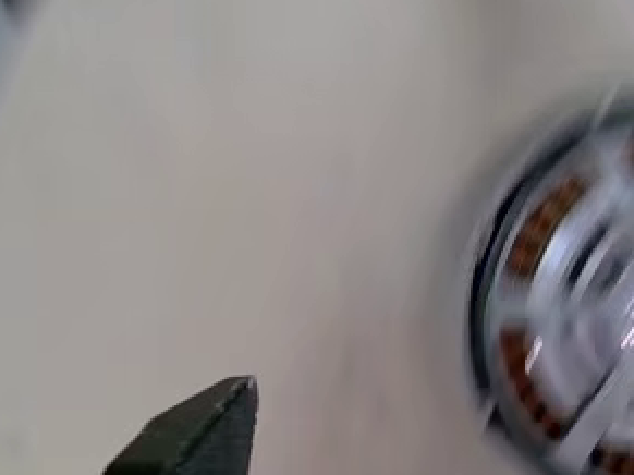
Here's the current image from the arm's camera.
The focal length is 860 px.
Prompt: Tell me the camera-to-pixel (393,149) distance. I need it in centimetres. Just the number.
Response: 18.4

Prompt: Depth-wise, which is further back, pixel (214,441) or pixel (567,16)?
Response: pixel (567,16)

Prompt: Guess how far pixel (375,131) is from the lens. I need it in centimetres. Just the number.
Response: 18.6

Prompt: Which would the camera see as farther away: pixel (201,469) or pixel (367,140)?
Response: pixel (367,140)

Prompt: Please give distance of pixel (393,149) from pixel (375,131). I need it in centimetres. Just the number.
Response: 0.6

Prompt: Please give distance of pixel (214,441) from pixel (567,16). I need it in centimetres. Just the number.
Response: 12.0

